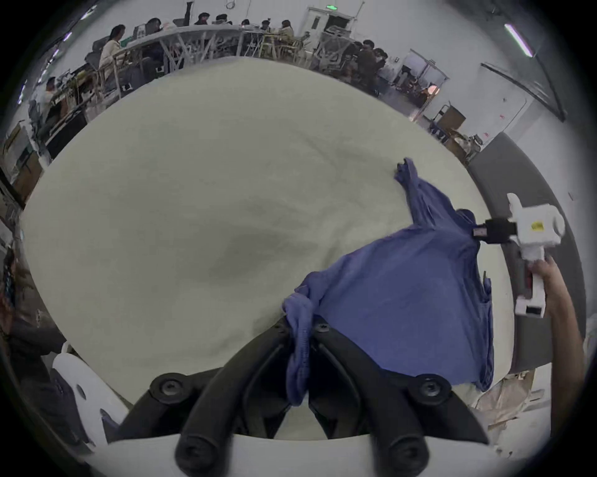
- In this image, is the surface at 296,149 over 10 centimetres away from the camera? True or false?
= true
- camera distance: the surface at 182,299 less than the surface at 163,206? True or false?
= true
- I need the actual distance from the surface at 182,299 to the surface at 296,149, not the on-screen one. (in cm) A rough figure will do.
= 30
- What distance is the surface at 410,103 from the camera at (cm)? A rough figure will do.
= 459
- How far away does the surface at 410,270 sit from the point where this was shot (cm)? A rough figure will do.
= 20
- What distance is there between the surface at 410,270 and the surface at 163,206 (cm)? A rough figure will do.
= 34
